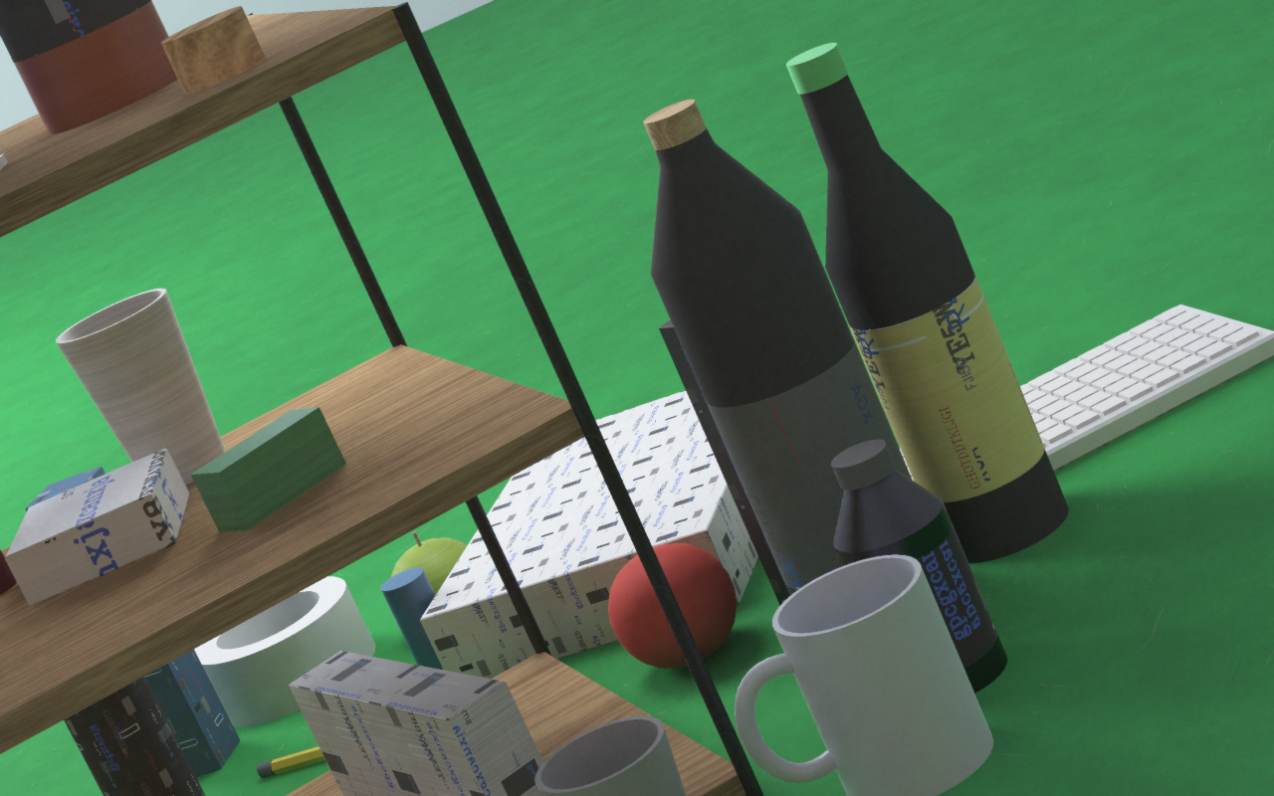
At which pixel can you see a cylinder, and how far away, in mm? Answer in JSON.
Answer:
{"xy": [213, 50], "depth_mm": 1274}

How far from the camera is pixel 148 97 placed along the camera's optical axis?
1.35m

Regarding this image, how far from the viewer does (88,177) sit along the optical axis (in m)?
1.23

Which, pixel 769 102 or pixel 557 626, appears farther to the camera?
pixel 769 102

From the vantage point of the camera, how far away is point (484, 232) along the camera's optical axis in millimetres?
3007

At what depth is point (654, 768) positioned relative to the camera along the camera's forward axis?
125.9 centimetres

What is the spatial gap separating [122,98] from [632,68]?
7.529 ft

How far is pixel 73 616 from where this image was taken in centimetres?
134.5

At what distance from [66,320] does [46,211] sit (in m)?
2.43

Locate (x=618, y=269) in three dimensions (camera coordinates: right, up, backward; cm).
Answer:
(-1.7, 12.2, -258.2)

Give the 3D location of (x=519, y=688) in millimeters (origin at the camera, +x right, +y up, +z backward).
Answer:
(-70, -172, -1619)

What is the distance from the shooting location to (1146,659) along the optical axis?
1.35 metres

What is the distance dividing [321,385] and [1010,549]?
1.338 feet

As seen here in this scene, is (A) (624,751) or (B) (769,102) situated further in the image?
(B) (769,102)

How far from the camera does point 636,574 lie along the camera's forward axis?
156.4 centimetres

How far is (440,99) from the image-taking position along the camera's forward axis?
1278mm

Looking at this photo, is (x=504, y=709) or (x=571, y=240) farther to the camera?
(x=571, y=240)

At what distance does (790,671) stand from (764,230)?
25.6 centimetres
